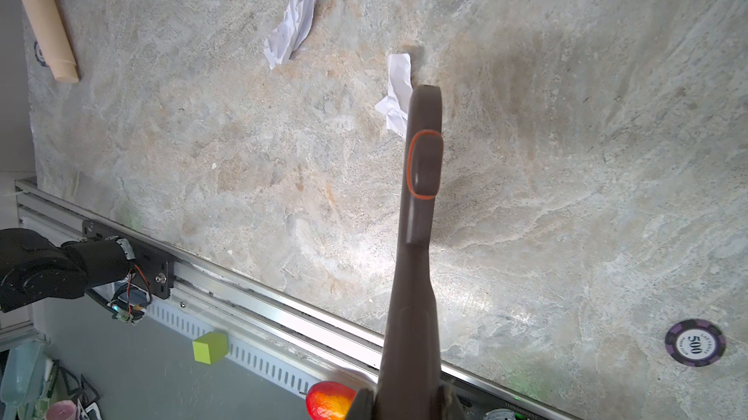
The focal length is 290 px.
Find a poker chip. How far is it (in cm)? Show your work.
Pixel: (693, 340)
Edge pixels: (695, 319), (695, 366)
Apparent size = 366 - 319 = 47 px
Actual size ≈ 4.0 cm
Depth = focal length · actual size / apparent size = 290 · 4.0 / 47 = 24.7 cm
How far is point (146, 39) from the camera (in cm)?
38.9
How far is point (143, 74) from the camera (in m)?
0.401
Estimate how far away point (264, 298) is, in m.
0.402
